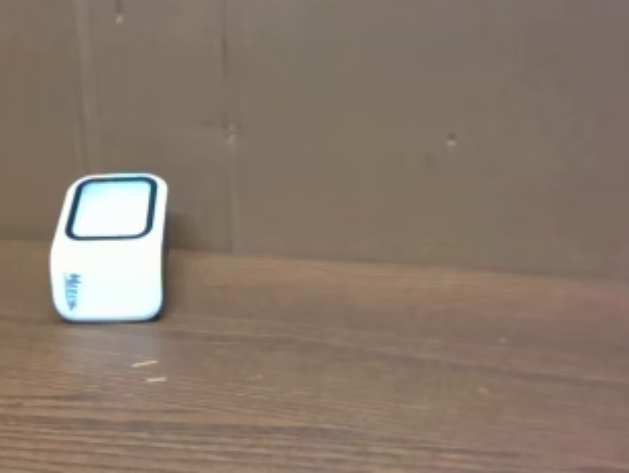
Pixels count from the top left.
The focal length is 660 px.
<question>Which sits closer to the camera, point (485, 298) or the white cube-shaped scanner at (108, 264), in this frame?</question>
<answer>white cube-shaped scanner at (108, 264)</answer>
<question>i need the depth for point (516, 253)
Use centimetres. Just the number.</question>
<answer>62.7</answer>
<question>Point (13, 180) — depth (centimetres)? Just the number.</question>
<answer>67.0</answer>
